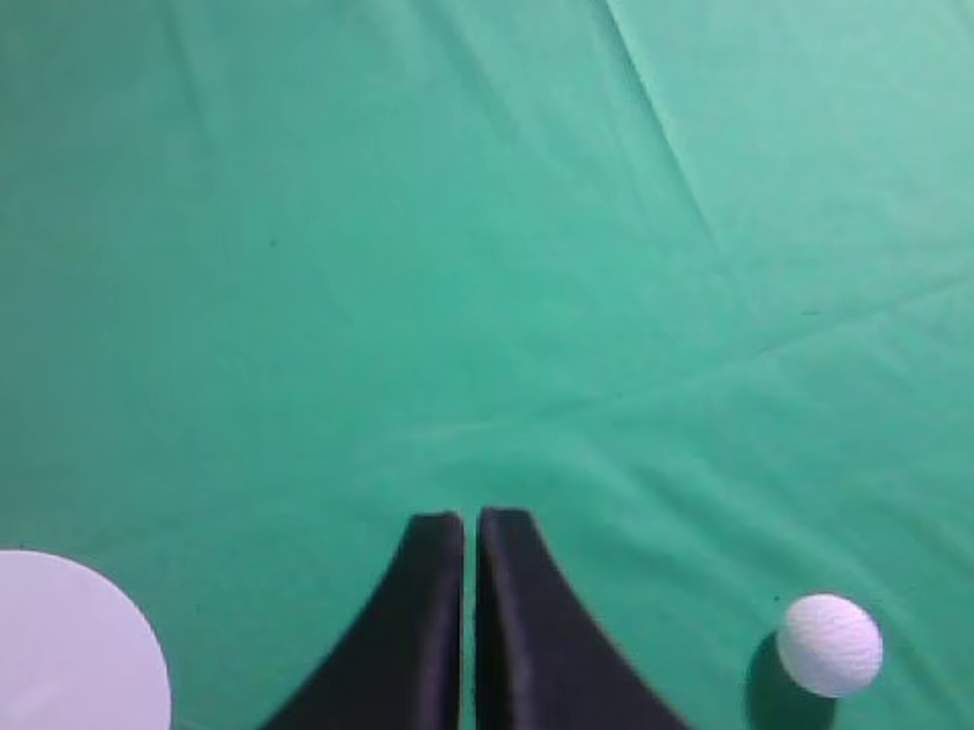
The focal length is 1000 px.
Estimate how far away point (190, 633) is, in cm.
37.8
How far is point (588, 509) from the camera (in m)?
0.43
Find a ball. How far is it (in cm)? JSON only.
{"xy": [828, 639], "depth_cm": 39.5}
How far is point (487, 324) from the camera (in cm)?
44.9
